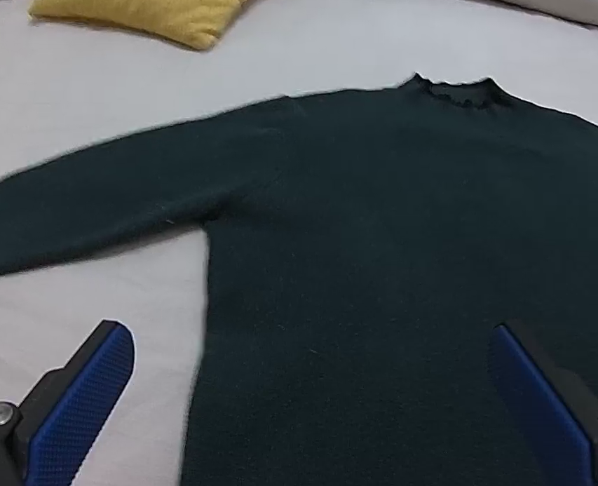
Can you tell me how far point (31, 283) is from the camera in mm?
285

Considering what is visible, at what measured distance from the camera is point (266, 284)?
10.48 inches

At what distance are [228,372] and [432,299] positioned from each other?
0.446ft

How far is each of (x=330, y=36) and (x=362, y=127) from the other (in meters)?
0.245

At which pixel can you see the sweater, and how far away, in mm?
[448, 245], 303 mm

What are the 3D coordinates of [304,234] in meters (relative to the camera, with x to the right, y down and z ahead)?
(0.004, -0.006, 0.297)

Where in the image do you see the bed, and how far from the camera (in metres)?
(42, 105), 0.445 metres

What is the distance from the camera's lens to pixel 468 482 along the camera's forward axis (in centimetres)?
19.6

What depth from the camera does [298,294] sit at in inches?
10.19

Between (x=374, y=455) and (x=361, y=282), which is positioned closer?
(x=374, y=455)

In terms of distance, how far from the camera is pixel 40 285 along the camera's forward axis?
0.934 ft

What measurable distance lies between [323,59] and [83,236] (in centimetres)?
37.5

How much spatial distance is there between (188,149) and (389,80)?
0.265m

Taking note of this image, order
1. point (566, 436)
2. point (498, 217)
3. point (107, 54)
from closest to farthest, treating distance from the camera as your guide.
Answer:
point (566, 436), point (498, 217), point (107, 54)

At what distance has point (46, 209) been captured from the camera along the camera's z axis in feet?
1.056

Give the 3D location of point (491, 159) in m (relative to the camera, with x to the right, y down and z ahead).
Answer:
(0.191, -0.079, 0.387)

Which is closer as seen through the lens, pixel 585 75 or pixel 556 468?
pixel 556 468

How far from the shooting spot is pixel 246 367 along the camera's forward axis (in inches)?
9.01

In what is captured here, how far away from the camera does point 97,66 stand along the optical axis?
503 mm
